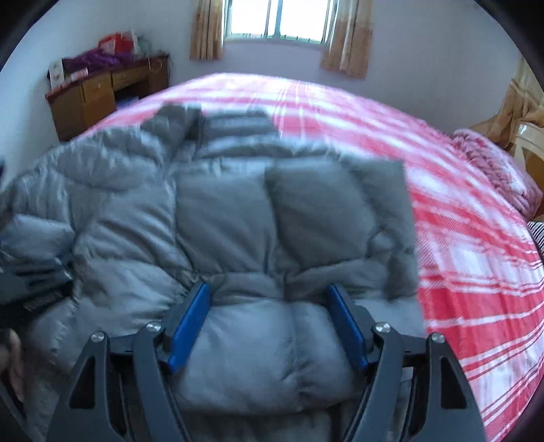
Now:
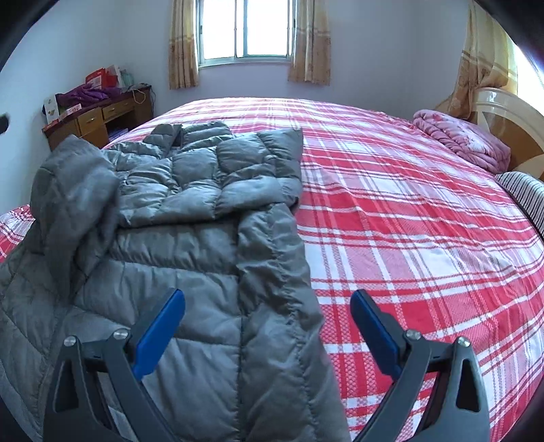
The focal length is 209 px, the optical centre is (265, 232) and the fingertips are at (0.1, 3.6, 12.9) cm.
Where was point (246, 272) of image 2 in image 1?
out of view
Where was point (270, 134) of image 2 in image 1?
[368, 171]
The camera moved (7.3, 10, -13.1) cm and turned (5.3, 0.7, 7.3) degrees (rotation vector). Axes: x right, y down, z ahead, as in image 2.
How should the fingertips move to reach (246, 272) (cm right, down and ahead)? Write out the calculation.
Same point in image 1: out of view, so can't triangulate
Estimated depth ≈ 15.0 cm
Right of the camera = (x - centre x) × depth / focal length = (246 - 265) × 15.0 / 209 = -1.4 cm
Down from the camera = (y - centre y) × depth / focal length = (272 - 232) × 15.0 / 209 = 2.9 cm
From the fingertips = (right, down, depth) - fingertips = (-1.4, 2.9, 15.0) - (0.1, 3.6, 12.9) = (-1.5, -0.7, 2.1) cm
Would the fingertips close on that exact spot? no
